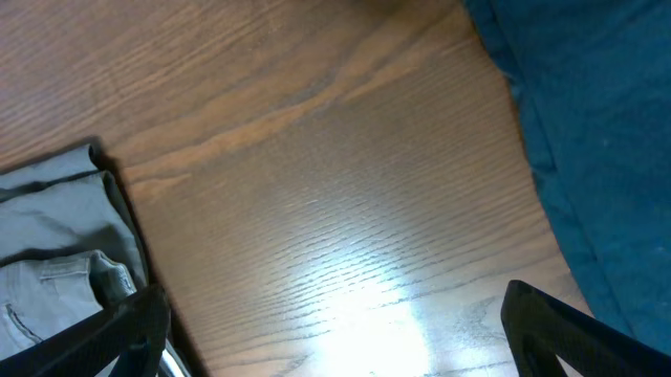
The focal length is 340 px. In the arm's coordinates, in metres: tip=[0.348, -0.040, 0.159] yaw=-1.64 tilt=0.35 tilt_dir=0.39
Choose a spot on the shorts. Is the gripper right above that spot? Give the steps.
Shorts: pixel (52, 251)
Spot straight below the gripper: (369, 207)
Offset right in the image ≈ -0.295 m
Offset up in the image ≈ -0.053 m
Image right, in the arm's axes = (cos(yaw), sin(yaw)) = (cos(-1.64), sin(-1.64)) = (-0.069, -0.998)
Image up, in the arm's axes = (-sin(yaw), cos(yaw)) = (0.998, -0.069)
Move = offset right × image right + offset up × image up = -0.295 × (-0.069, -0.998) + (-0.053) × (0.998, -0.069) = (-0.033, 0.298) m
Goal = tip + move = (0.348, -0.040) + (-0.033, 0.298) = (0.315, 0.258) m
Length of the move = √((-0.033)² + 0.298²) = 0.300 m
Lined up (within 0.02 m)? 0.300 ≥ 0.02, so no
